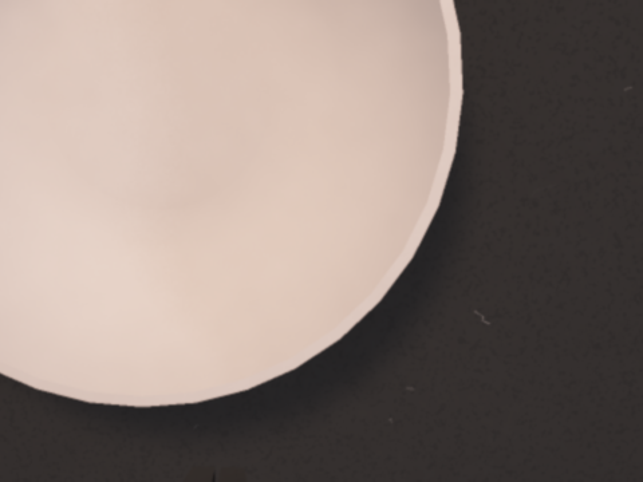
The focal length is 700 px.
3D distance between the spot at (14, 111) and the bowl seen at (149, 178) = 4.4 cm.
depth to the spot at (196, 7) = 20.0 cm.
measured distance the spot at (307, 441) to the spot at (494, 226) = 9.2 cm.
the bowl seen at (149, 178) depth estimate = 20.9 cm.
the spot at (344, 251) to the spot at (196, 7) straight line = 8.2 cm.
